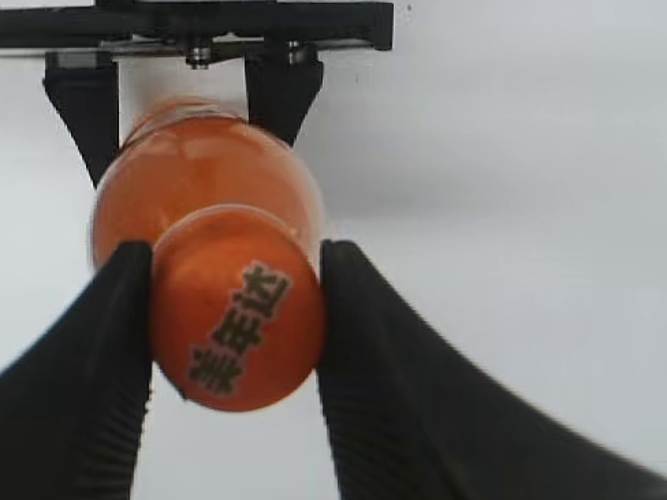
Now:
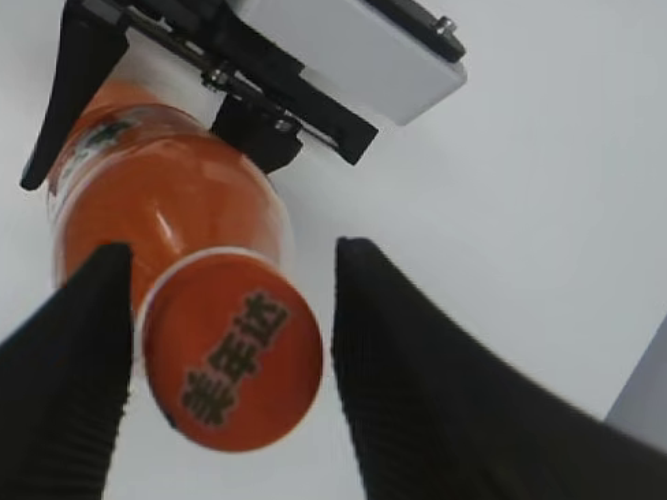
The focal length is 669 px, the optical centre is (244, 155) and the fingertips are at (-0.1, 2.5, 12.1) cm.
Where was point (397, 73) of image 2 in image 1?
out of view
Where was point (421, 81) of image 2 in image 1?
out of view
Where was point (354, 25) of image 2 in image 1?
out of view
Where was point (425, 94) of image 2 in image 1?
out of view
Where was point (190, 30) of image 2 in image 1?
[150, 31]
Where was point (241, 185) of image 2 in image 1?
[232, 151]
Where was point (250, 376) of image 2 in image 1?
[256, 347]
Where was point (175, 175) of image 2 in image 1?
[163, 165]
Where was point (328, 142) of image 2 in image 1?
[357, 44]
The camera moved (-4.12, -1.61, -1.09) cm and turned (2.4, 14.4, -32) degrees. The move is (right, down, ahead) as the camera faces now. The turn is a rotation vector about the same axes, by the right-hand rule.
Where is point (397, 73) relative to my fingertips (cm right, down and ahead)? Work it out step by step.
In image 1: out of view, so can't triangulate
Depth by eye ≈ 17.9 cm
Right of the camera = (x - centre x) · depth / focal length = (397 - 244) · 17.9 / 669 = 4.1 cm
Down from the camera = (y - centre y) · depth / focal length = (73 - 155) · 17.9 / 669 = -2.2 cm
Offset = (right, down, depth) - fingertips = (4.1, -2.2, 17.9) - (-0.1, 2.5, 12.1) = (4.2, -4.7, 5.8) cm
Between the fingers? no
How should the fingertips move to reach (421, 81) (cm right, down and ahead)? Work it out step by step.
In image 1: out of view, so can't triangulate
Depth by eye ≈ 18.1 cm
Right of the camera = (x - centre x) · depth / focal length = (421 - 244) · 18.1 / 669 = 4.8 cm
Down from the camera = (y - centre y) · depth / focal length = (81 - 155) · 18.1 / 669 = -2.0 cm
Offset = (right, down, depth) - fingertips = (4.8, -2.0, 18.1) - (-0.1, 2.5, 12.1) = (4.9, -4.5, 6.0) cm
Between the fingers? no
